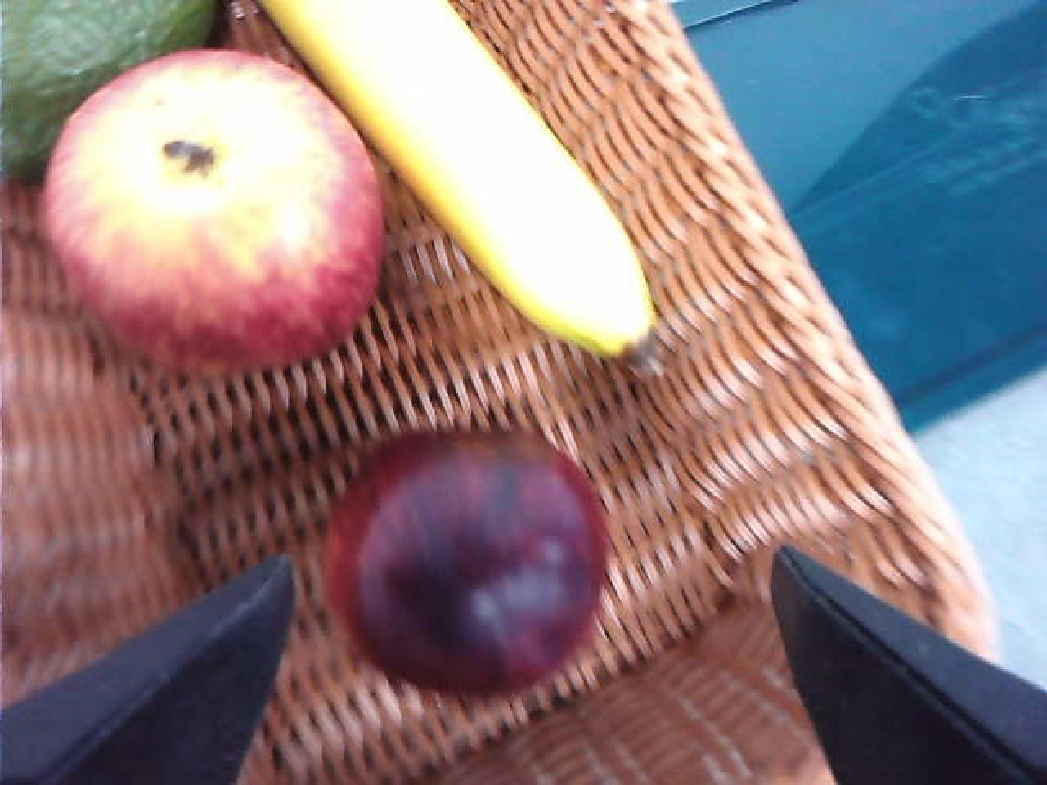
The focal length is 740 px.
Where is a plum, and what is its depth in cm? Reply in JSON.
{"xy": [467, 558], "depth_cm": 14.3}
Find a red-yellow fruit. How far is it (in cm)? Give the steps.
Pixel: (215, 203)
Endpoints: (76, 286), (360, 144)
Apparent span = sqrt((360 - 76)^2 + (286 - 144)^2) = 318 px
Physical span ≈ 6.6 cm
Depth = focal length * physical span / apparent span = 740 * 6.6 / 318 = 15.4 cm
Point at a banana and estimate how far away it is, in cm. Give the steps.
Pixel: (476, 164)
Endpoints: (430, 209), (541, 118)
Apparent span = sqrt((541 - 430)^2 + (209 - 118)^2) = 144 px
Physical span ≈ 3.8 cm
Depth = focal length * physical span / apparent span = 740 * 3.8 / 144 = 19.5 cm
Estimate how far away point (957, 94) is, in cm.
27.0
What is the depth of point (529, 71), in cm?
22.3
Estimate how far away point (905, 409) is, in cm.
23.8
